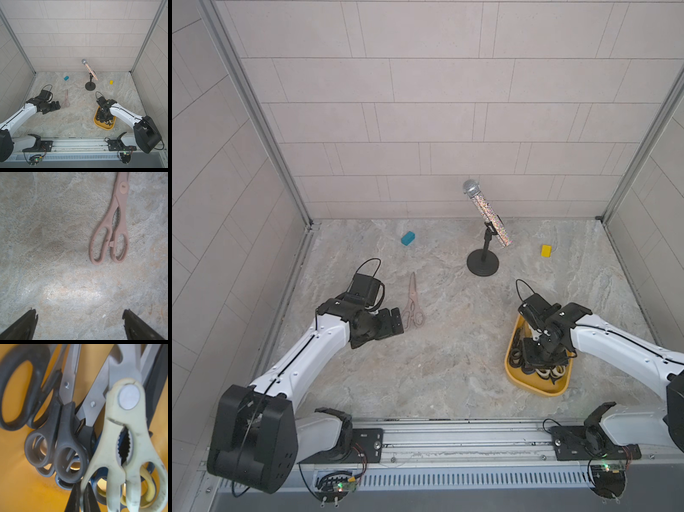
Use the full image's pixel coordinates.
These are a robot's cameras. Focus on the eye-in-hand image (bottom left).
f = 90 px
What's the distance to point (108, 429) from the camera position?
6.7 cm
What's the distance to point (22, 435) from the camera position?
8.7 cm
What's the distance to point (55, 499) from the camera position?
13.8 cm
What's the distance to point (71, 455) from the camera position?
9.0 cm
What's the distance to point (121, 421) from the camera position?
6.5 cm
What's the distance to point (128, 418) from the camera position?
6.4 cm
